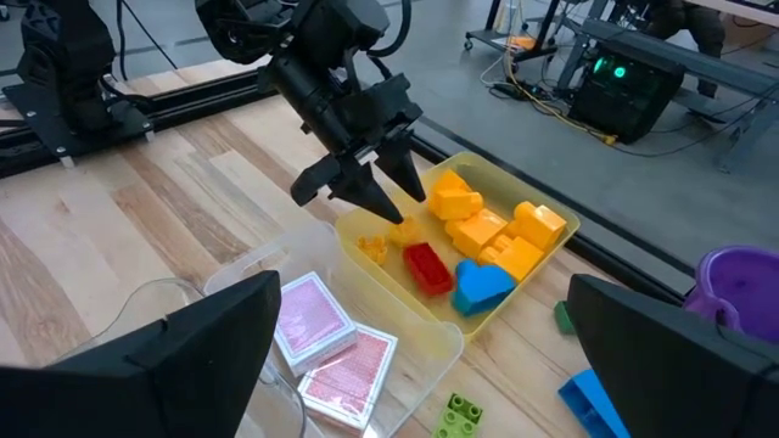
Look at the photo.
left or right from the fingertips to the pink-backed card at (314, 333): left
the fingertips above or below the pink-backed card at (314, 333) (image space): above
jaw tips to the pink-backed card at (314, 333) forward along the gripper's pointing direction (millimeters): 204
